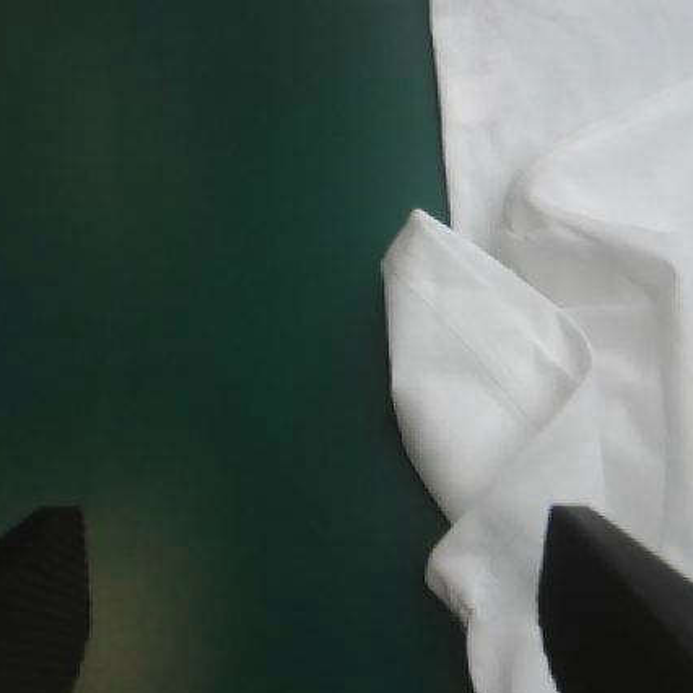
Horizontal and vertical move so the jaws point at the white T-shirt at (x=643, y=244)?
Move the gripper 12.0cm right and 0.4cm up.
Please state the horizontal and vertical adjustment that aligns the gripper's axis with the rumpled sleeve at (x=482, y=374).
You'd move 6.2cm right and 4.0cm down.
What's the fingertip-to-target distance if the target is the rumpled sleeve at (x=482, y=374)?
About 18.5cm straight-line.
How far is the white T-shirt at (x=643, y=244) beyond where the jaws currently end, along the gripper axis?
It's 18.7cm.
